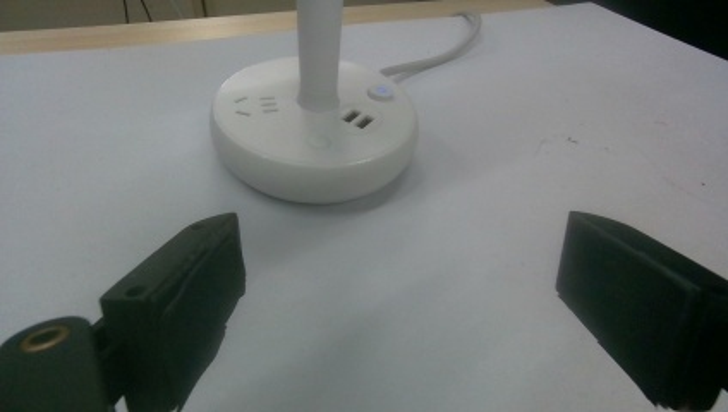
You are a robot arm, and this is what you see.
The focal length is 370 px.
Is pixel (486, 45) or the small round button at pixel (378, 95) the nearer one?
A. the small round button at pixel (378, 95)
B. pixel (486, 45)
A
which one is more distant pixel (436, 28) or the slim upright stem at pixel (321, 52)
A. the slim upright stem at pixel (321, 52)
B. pixel (436, 28)
B
How far does pixel (210, 289) lie from the point of view of this shot?
A. 3.1 cm
B. 7.6 cm
C. 4.8 cm
B
Work out how far pixel (344, 273) is from the camera's viewpoint.
A. 17.0 cm
B. 7.8 cm
A
Tell me the depth offset from pixel (330, 395) to pixel (18, 121).
A. 8.0 cm
B. 13.3 cm
A
How far does the camera sit from pixel (493, 189)?
A. 12.5 cm
B. 4.0 cm
C. 22.2 cm
D. 7.0 cm
C
